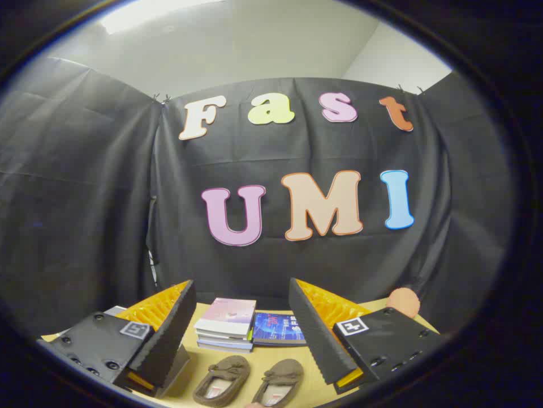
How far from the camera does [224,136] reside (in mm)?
842

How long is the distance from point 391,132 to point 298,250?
0.84 metres

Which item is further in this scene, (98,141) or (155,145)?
(155,145)

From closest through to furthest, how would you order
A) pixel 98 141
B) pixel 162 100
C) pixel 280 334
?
pixel 280 334 < pixel 98 141 < pixel 162 100

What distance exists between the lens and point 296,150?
2.603 feet

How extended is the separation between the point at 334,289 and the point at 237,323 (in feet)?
1.66

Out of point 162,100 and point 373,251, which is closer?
point 373,251

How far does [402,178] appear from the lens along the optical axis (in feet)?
2.39

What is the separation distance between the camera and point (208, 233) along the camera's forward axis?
2.685ft

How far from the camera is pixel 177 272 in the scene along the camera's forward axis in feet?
2.61

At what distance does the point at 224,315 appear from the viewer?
460 mm

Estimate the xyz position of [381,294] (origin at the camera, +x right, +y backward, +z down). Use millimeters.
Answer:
(566, -694, 492)

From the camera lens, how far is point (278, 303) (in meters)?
0.76

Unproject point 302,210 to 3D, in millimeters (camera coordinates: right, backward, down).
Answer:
(131, -778, 31)

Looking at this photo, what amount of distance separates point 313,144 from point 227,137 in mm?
413

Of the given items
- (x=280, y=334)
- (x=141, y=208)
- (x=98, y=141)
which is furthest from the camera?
(x=141, y=208)

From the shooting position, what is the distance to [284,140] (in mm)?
807

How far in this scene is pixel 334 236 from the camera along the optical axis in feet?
2.49

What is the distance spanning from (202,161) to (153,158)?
314 millimetres

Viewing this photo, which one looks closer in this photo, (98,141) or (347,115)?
(98,141)

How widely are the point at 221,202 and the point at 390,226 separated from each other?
799mm

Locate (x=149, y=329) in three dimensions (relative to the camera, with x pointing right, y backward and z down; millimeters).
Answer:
(-54, -52, 67)

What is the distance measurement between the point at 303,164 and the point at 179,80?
1082 millimetres
